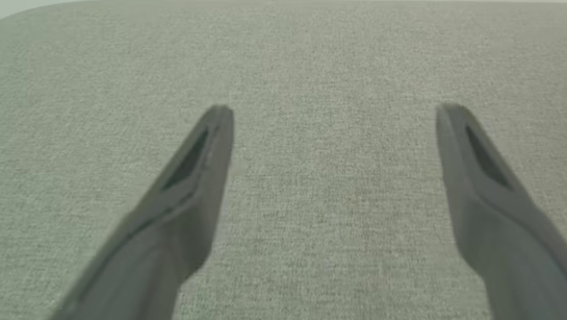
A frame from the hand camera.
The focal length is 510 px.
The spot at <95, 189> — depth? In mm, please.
265 millimeters
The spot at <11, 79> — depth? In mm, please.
362 millimeters
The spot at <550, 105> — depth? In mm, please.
284 millimeters
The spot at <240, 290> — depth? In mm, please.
215 millimeters
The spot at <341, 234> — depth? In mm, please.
230 millimeters
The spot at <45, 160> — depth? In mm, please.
285 millimeters
